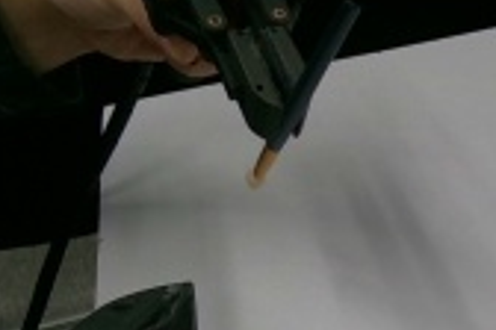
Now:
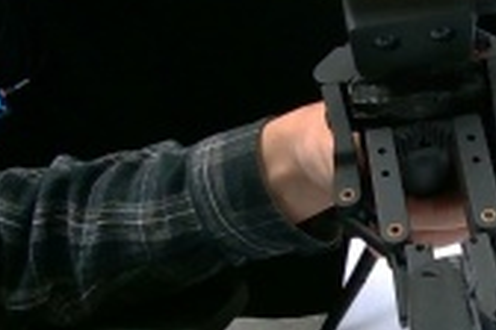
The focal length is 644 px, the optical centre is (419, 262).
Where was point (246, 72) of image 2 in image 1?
out of view
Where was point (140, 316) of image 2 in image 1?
out of view
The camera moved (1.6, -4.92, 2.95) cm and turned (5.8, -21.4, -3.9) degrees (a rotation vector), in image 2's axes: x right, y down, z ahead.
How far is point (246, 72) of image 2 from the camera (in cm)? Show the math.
Same point in image 1: out of view, so can't triangulate
Depth by eye ≈ 104.5 cm
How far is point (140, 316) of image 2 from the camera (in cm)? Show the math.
Same point in image 1: out of view, so can't triangulate
Depth by eye ≈ 44.2 cm
